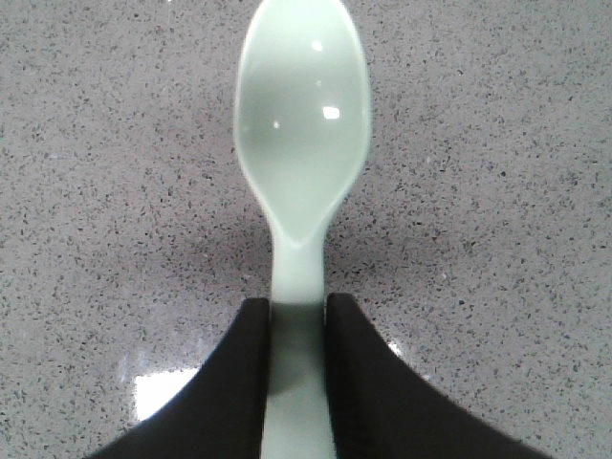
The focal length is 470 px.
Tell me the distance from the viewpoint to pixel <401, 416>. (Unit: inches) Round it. The camera is 3 in from pixel <401, 416>.
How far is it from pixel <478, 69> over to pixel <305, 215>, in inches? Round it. Estimated: 10 in.
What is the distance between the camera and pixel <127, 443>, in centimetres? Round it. Close to 6 cm.
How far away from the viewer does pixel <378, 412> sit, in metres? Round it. That's 0.07 m.
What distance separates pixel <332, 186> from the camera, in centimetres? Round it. It's about 12 cm away.
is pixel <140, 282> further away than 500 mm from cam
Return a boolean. false
